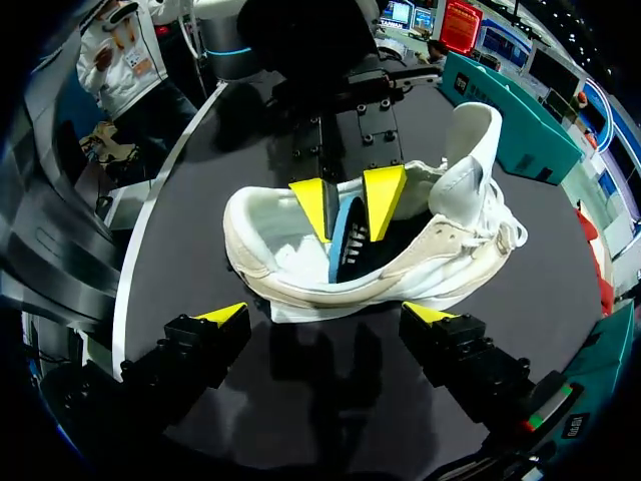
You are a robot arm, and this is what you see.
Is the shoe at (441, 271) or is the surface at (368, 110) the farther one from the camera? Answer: shoe at (441, 271)
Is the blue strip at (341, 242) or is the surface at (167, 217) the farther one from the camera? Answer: surface at (167, 217)
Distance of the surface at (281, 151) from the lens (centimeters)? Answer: 29.2
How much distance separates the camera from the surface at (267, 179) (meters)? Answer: 0.265
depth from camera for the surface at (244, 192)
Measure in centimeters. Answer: 10.0
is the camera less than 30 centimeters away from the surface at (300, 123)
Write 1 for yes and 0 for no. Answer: 1
